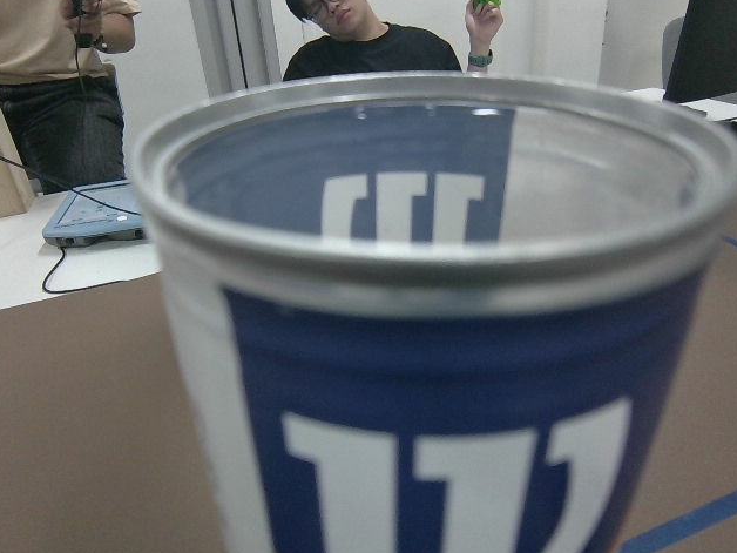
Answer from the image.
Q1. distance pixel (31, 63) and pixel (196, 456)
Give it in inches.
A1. Approx. 53.3 inches

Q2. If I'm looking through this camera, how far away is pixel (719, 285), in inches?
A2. Approx. 17.4 inches

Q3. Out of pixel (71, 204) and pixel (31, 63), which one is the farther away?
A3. Pixel (31, 63)

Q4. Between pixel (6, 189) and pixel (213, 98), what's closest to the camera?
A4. Pixel (213, 98)

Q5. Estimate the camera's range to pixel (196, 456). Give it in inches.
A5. Approx. 12.8 inches

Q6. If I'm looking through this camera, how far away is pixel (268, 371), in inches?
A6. Approx. 5.2 inches

